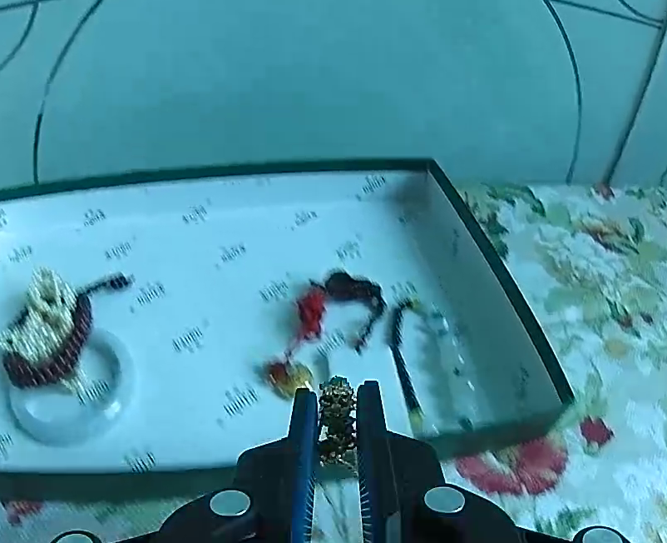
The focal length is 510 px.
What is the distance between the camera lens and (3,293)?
0.277 metres

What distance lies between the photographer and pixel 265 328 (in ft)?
0.915

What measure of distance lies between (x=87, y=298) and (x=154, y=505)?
121 millimetres

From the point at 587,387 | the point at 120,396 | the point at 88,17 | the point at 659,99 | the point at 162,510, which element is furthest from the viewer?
the point at 659,99

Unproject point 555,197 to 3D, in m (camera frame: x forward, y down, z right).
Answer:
(0.412, -0.064, 0.193)

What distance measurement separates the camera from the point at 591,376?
272 millimetres

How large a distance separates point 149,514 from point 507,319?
8.25 inches

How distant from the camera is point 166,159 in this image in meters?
0.380

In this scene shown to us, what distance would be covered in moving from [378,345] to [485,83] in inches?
10.01

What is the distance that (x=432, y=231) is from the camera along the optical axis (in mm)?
353

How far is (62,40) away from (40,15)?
2.6 cm

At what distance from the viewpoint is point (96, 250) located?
1.026 feet

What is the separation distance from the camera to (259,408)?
0.242m

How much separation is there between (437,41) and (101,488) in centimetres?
36.8

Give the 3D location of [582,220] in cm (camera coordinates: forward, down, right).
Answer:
(39.2, -4.3, 20.9)

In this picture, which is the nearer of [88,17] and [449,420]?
[449,420]

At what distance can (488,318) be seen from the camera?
0.288 metres

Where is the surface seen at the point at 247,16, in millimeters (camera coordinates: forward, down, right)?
(321, -177, -60)

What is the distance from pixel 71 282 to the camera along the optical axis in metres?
0.290

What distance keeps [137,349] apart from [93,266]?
0.256 feet

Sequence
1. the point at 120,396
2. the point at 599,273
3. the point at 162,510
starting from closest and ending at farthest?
the point at 162,510, the point at 120,396, the point at 599,273

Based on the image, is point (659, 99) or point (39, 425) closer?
point (39, 425)

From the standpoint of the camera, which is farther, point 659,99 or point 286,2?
point 659,99
